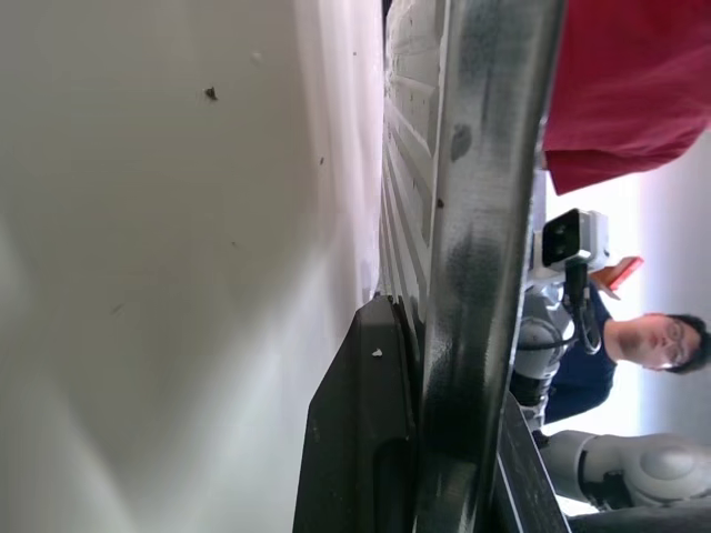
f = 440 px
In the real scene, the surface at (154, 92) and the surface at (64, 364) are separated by 0.06 m, point to point.
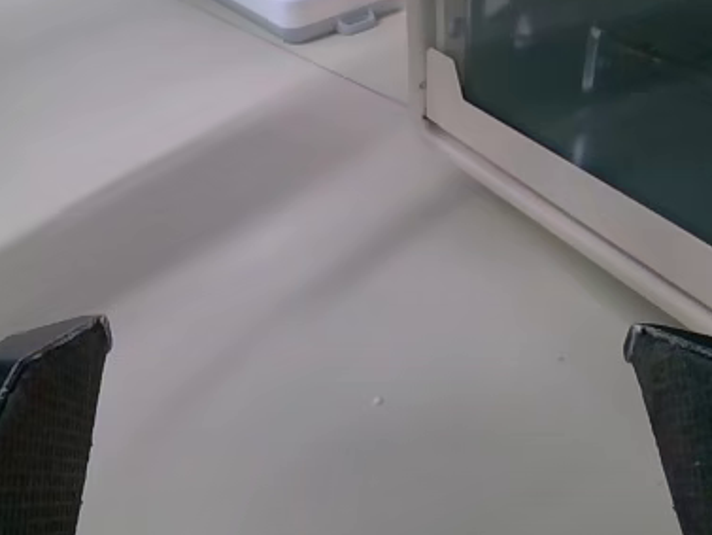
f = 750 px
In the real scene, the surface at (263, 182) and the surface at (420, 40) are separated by 0.10 m, point to point.
